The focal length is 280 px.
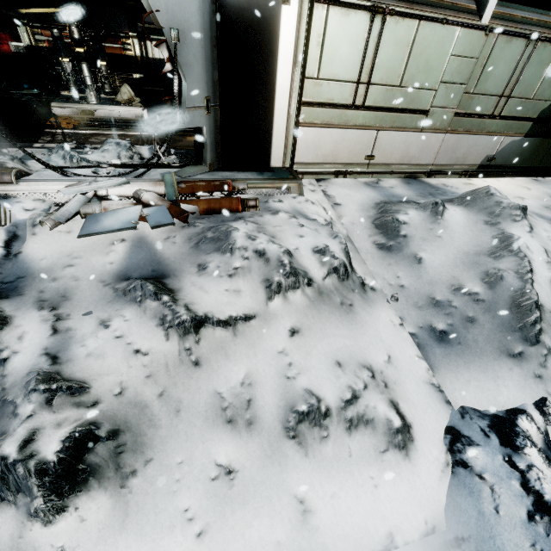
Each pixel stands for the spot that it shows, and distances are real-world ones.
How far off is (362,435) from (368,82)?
5937 millimetres

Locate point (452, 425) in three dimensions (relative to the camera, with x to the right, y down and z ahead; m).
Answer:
(1.91, 1.63, 2.98)

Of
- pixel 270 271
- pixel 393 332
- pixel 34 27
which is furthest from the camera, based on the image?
pixel 34 27

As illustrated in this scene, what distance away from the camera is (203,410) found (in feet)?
8.29

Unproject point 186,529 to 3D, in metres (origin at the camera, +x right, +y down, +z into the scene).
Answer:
(-0.69, 1.97, 2.13)

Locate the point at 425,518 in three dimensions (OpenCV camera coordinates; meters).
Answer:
(1.34, 2.17, 2.46)

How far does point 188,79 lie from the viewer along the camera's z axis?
427cm

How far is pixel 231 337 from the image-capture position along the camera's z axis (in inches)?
113

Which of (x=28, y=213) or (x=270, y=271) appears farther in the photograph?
(x=28, y=213)

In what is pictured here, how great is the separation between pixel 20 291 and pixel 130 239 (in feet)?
4.54

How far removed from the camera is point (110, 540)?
2.04 m

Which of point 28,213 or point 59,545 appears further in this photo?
point 28,213

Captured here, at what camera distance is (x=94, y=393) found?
2.25 meters

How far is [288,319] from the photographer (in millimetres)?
3178

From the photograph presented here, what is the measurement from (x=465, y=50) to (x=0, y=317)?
8.33 meters

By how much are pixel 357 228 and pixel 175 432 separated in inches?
169

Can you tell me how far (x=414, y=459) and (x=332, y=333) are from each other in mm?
1417

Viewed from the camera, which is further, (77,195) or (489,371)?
(77,195)

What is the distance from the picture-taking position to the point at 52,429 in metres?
1.94

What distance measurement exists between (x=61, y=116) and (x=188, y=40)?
8135mm

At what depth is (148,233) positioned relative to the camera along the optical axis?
13.6 ft

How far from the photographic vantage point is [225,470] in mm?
2342

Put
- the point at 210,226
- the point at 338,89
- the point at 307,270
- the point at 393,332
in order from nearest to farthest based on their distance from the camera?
the point at 307,270 < the point at 393,332 < the point at 210,226 < the point at 338,89
